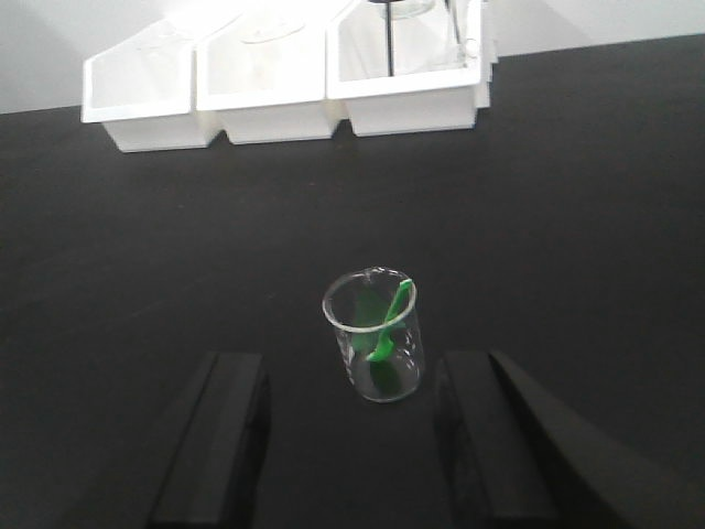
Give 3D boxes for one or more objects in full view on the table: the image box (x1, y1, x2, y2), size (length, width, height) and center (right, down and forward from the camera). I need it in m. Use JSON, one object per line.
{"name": "clear glass cup", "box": [323, 267, 424, 402], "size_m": [0.050, 0.047, 0.063], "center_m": [0.015, 0.042, 0.301]}

